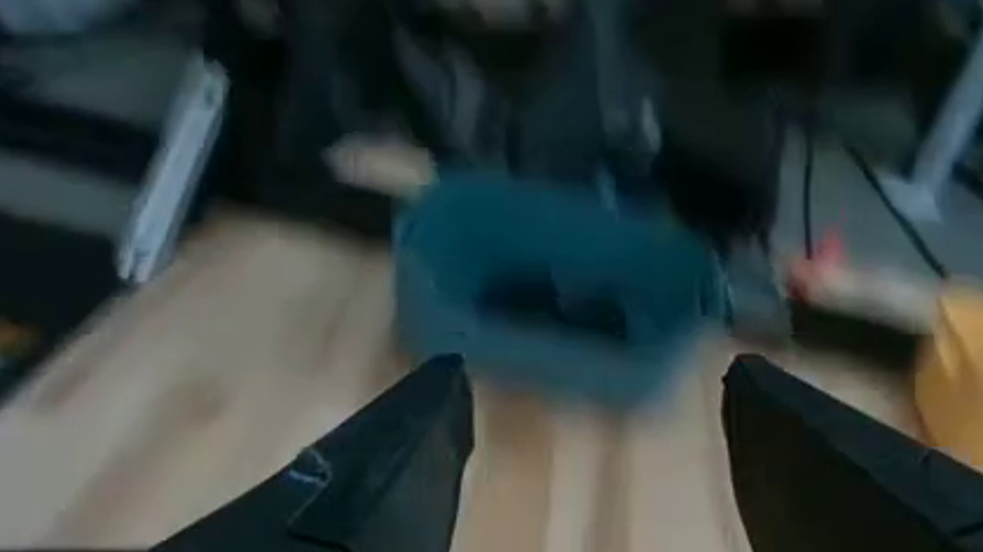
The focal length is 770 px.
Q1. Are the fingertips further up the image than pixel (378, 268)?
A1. No.

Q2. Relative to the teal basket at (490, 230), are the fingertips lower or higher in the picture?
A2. Lower.

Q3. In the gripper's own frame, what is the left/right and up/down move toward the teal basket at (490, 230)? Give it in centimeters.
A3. Left: 3.9 cm, down: 8.4 cm.

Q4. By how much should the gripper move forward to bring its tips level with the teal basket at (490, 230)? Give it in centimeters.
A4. 32.8 cm.

